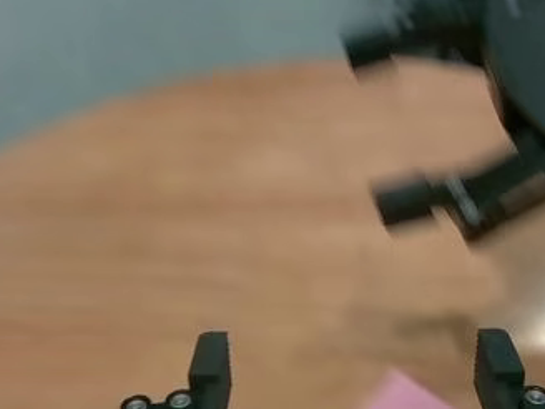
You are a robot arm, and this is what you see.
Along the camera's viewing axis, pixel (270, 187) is thirty-nine centimetres out.
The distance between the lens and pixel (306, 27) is ninety-four centimetres.
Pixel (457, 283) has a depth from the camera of thirty-two centimetres.
